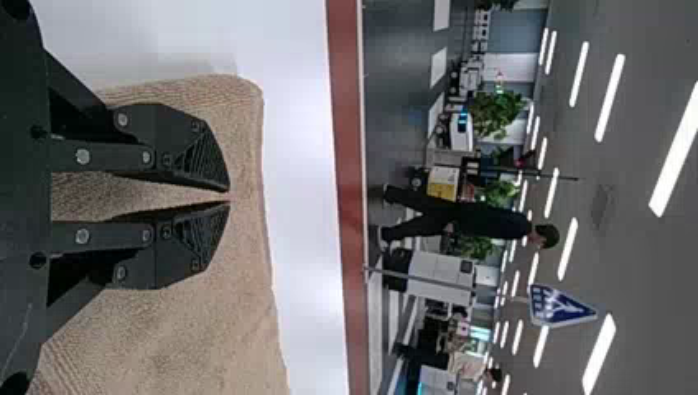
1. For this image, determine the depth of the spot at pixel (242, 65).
28.6 centimetres.
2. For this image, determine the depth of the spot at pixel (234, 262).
27.7 centimetres.
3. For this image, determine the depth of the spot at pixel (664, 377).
306.6 centimetres.
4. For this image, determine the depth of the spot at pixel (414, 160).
562.6 centimetres.
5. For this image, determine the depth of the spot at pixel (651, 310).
337.0 centimetres.
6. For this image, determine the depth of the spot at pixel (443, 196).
536.5 centimetres.
